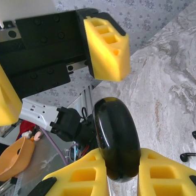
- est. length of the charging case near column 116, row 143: 4.4 cm
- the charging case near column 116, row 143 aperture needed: 2.0 cm
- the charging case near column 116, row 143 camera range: 7.2 cm
